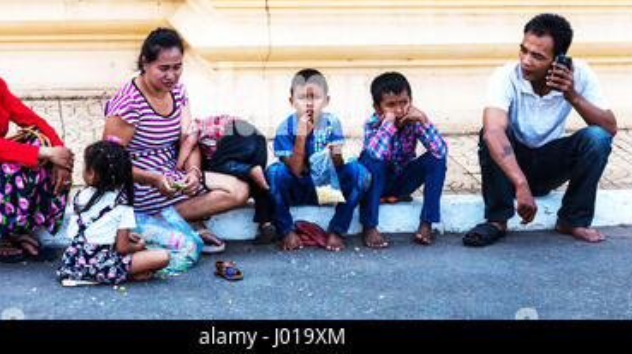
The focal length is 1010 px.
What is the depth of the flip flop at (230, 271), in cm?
416.8
